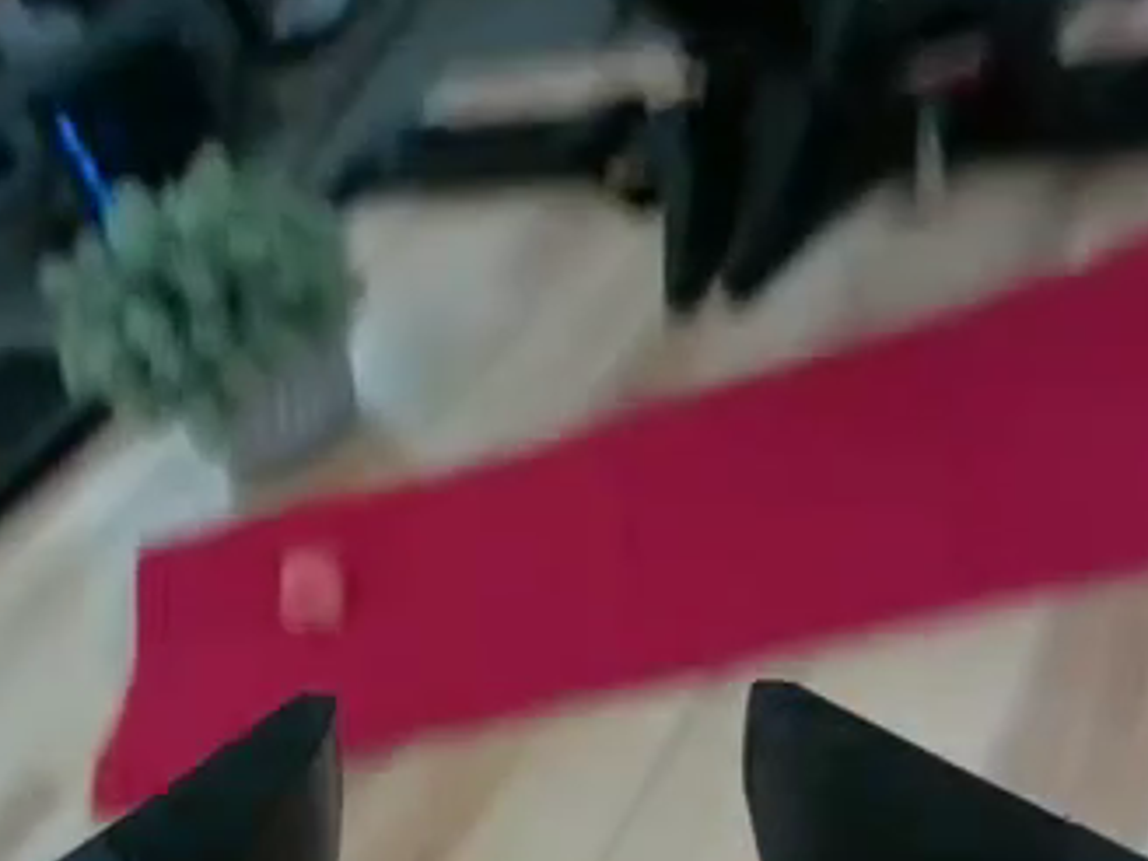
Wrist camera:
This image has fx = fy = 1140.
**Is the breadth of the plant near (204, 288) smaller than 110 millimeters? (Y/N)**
N

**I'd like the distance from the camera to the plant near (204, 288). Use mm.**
about 515 millimeters

